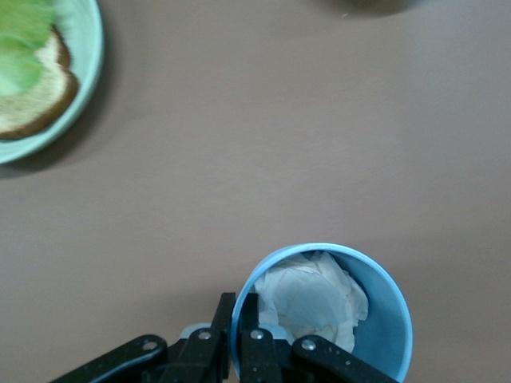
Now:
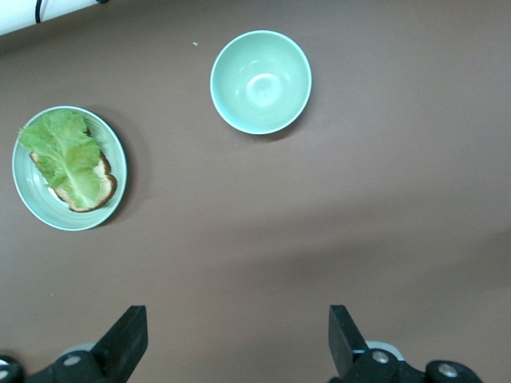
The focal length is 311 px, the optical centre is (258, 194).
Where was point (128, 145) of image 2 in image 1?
[110, 24]
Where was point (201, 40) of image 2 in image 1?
out of view
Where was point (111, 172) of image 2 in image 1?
[71, 68]
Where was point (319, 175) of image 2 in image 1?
[476, 77]
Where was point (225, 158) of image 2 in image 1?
[292, 46]
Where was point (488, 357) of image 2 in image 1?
out of view
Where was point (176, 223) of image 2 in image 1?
[185, 165]
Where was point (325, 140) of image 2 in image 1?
[484, 13]
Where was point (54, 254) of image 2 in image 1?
out of view
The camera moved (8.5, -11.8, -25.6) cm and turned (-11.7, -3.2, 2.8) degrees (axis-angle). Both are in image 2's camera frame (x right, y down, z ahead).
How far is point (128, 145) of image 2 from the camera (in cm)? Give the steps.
In image 1: (110, 24)
Lens distortion: small
Without the rotation = (110, 24) rotated by (11.7, 3.2, -2.8) degrees = (101, -55)
Shift in y = -55 - 145 = -200 px
Pixels from centre = -55 - 194 = -249 px
Depth = (focal length × move down - pixels from centre × move ahead) / shift = (311 × (-11.8) - (-249) × (-25.6)) / (-200) = (-3669.8 - 6374.4) / (-200) = -10044.2 / (-200) = 50.2 cm
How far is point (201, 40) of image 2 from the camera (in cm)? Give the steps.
In image 1: out of view, so can't triangulate
Depth ≈ 46.7 cm
